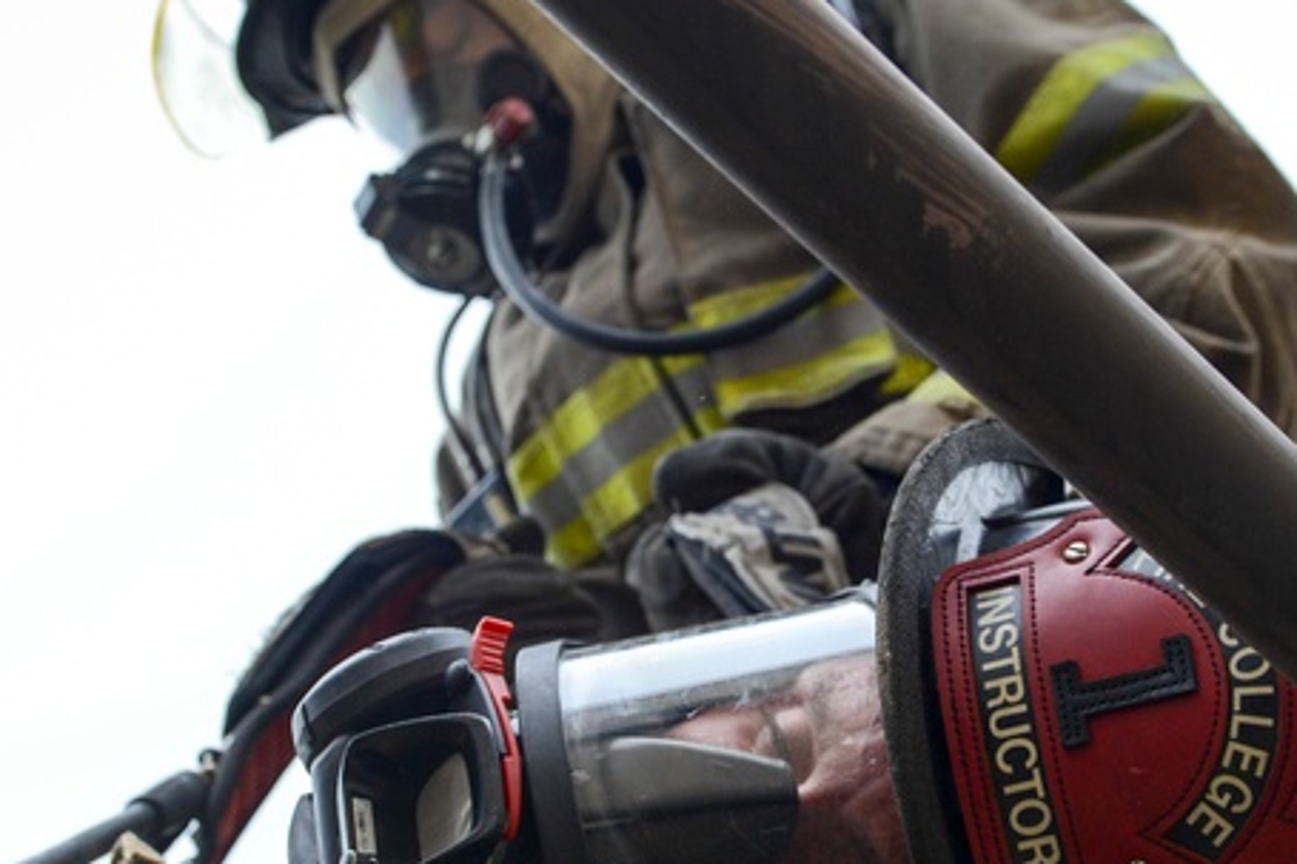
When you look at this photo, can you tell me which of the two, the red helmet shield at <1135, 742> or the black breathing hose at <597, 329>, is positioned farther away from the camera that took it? The black breathing hose
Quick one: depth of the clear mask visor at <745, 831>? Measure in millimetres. 1009 millimetres
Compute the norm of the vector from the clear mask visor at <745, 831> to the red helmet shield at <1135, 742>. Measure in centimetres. 12.9 centimetres
